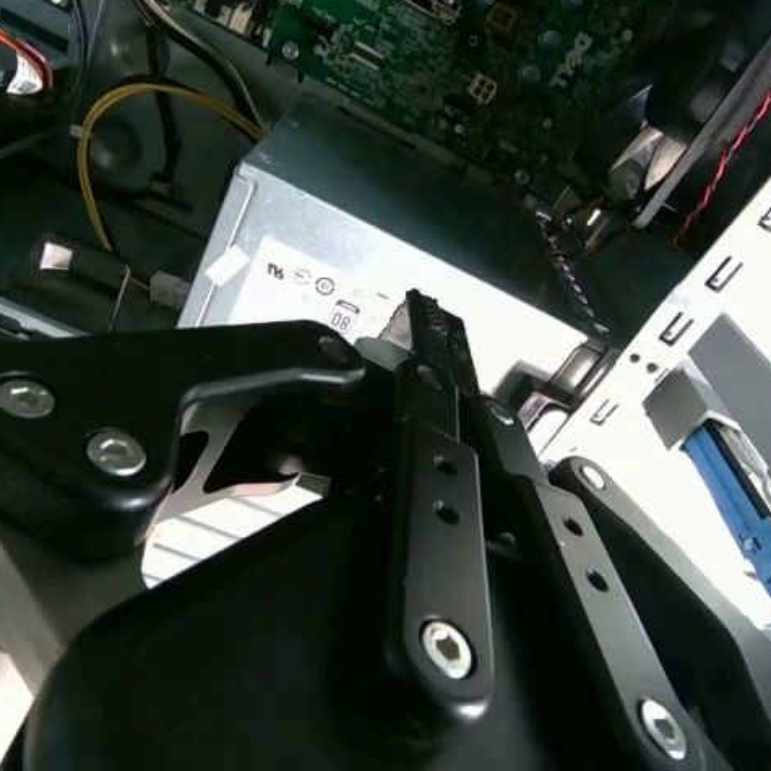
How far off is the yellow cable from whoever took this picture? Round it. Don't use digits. Eleven inches
